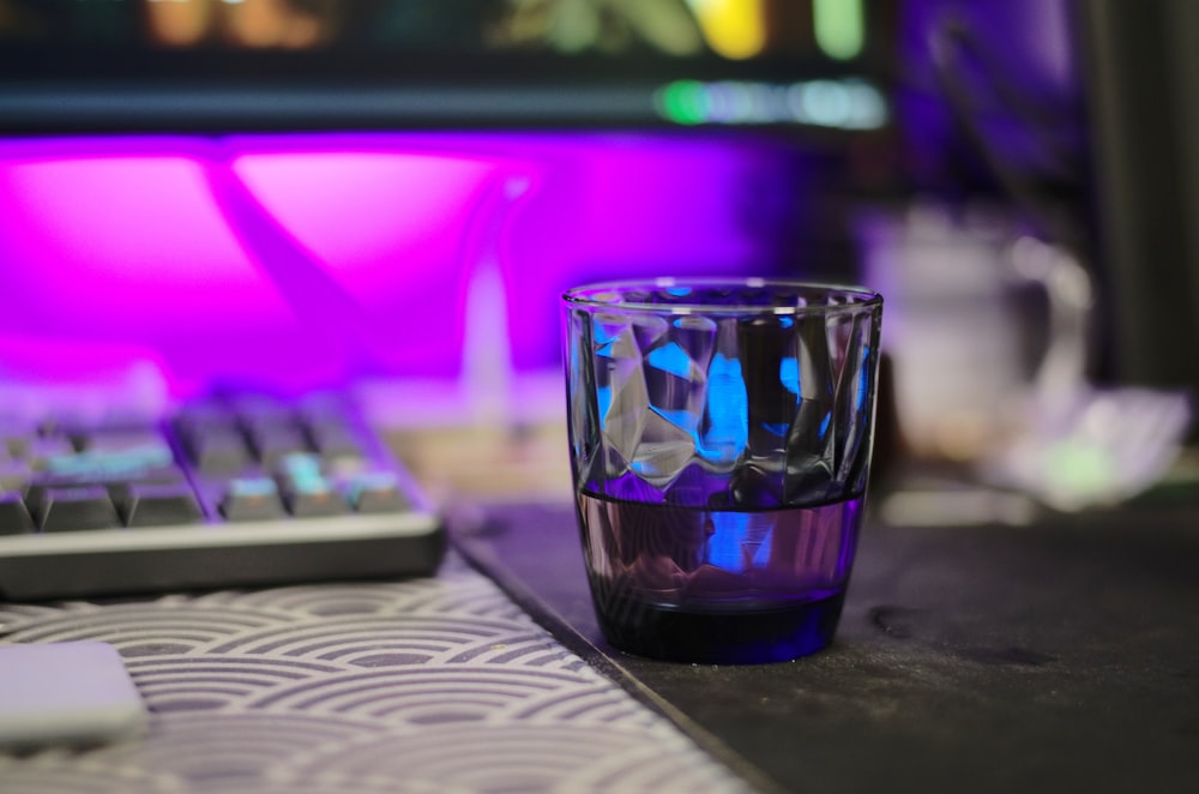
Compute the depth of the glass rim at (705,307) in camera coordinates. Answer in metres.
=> approximately 0.530 m
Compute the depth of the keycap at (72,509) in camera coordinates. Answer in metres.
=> approximately 0.616 m
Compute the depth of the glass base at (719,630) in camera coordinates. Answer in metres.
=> approximately 0.540 m
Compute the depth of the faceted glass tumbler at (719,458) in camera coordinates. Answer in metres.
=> approximately 0.534 m
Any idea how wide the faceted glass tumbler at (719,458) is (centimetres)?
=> approximately 7.4 cm
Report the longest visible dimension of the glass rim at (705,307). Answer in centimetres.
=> approximately 8.5 cm
